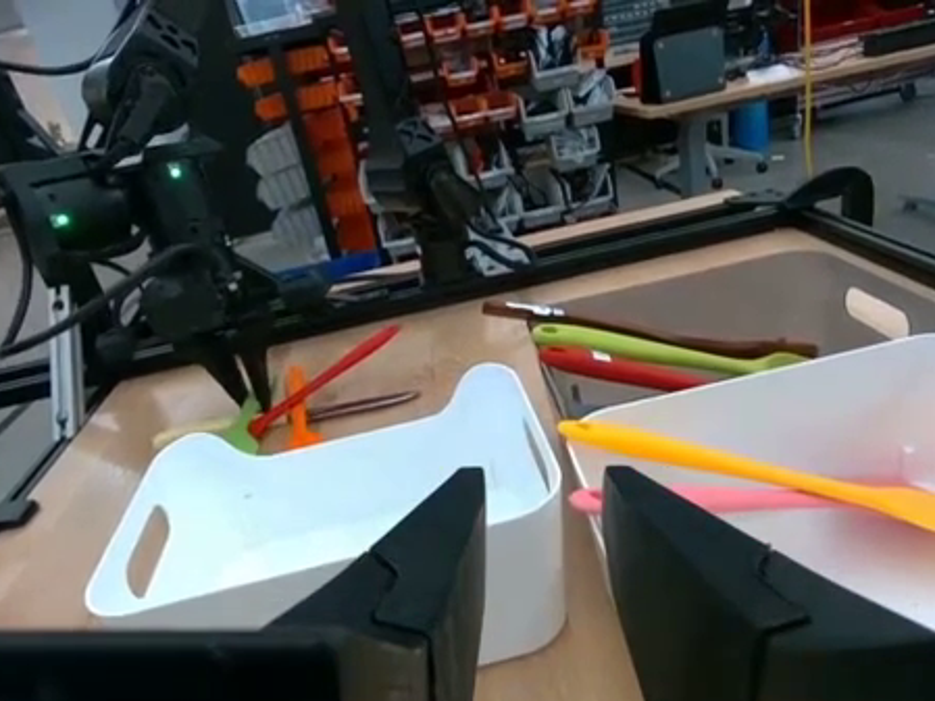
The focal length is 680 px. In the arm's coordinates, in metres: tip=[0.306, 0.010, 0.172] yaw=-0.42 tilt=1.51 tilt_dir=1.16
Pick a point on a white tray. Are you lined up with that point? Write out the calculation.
White tray: pixel (327, 518)
Where the gripper would land if lowered vertically: below the picture
Offset right in the picture ≈ -0.133 m
Offset up in the picture ≈ 0.231 m
Picture right, in the arm's axes = (cos(yaw), sin(yaw)) = (cos(-0.42), sin(-0.42)) = (0.913, -0.408)
Picture up, in the arm's axes = (-sin(yaw), cos(yaw)) = (0.408, 0.913)
Move = offset right × picture right + offset up × picture up = -0.133 × (0.913, -0.408) + 0.231 × (0.408, 0.913) = (-0.027, 0.265) m
Goal = tip + move = (0.306, 0.010) + (-0.027, 0.265) = (0.279, 0.275) m
Distance to move = √((-0.027)² + 0.265²) = 0.266 m
Lined up (within 0.02 m)? 0.266 ≥ 0.02, so no
